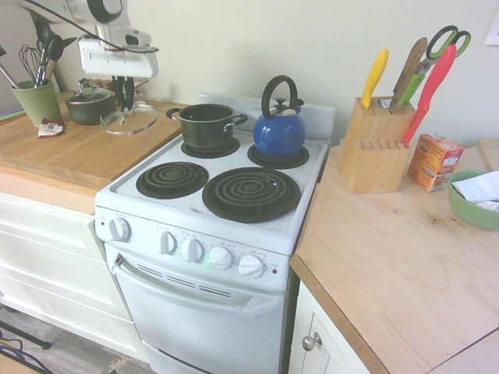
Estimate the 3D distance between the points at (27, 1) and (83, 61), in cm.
20.7
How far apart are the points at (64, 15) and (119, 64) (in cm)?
16.4
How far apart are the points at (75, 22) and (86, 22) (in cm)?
3.0
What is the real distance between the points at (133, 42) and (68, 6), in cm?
15.0
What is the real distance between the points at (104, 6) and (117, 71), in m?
0.18
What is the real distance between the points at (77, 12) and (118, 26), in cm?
10.8
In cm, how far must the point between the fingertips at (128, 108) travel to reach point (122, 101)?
2.7
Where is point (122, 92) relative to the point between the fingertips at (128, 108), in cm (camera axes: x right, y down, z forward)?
-0.1, -3.7, -3.5
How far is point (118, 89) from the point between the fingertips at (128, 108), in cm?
6.0
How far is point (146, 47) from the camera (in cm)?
76.8
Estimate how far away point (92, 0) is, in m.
0.62
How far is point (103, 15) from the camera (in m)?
0.65
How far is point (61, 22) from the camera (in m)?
0.67
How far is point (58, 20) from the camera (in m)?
0.66
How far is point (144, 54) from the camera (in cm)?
76.5
